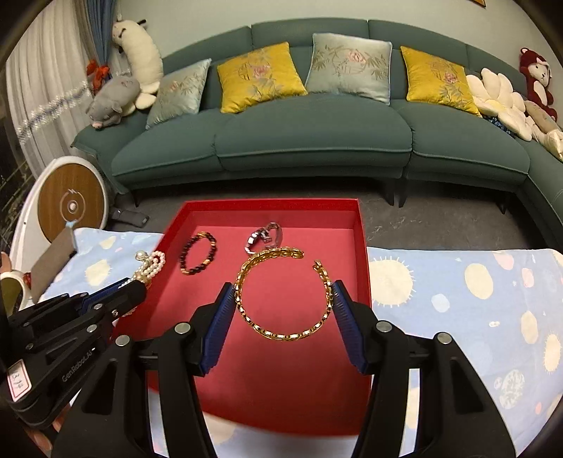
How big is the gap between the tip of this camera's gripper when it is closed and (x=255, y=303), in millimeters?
109

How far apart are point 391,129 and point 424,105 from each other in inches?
13.74

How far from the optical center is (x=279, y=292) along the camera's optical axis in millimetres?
230

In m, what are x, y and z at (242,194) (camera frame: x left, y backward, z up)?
(0.194, -1.056, 0.171)

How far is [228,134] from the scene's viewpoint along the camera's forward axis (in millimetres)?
732

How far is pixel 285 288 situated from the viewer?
9.16 inches

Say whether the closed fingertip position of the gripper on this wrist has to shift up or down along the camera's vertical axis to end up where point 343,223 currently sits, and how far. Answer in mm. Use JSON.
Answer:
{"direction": "up", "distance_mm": 44}

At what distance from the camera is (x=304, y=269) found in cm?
24.7

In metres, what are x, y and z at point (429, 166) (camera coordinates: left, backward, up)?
(-0.515, -0.607, 0.217)

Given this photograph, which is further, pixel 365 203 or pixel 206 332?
pixel 365 203

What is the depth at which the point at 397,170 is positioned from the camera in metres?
0.70

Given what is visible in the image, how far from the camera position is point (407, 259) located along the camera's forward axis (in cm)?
22.9

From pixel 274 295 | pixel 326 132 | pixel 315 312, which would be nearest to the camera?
pixel 315 312

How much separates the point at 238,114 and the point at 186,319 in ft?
2.87

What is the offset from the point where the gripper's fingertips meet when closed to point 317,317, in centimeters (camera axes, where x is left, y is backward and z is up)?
(-3.5, -7.3, -5.3)

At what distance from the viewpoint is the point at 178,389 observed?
4.3 centimetres

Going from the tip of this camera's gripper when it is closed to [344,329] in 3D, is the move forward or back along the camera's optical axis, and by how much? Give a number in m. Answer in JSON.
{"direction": "back", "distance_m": 0.040}

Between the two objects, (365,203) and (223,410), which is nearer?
(223,410)

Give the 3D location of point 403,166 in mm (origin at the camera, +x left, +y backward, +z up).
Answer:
(-436, -669, 225)

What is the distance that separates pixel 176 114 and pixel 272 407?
1.29 meters

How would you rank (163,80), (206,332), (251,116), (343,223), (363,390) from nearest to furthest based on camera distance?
(206,332)
(363,390)
(343,223)
(251,116)
(163,80)

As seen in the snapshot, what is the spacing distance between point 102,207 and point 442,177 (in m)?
1.64

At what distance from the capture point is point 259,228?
303mm

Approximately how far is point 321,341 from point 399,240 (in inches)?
26.77

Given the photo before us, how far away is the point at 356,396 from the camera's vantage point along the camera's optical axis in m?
0.14

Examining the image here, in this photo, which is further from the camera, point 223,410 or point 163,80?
point 163,80

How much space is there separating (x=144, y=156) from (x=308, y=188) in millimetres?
800
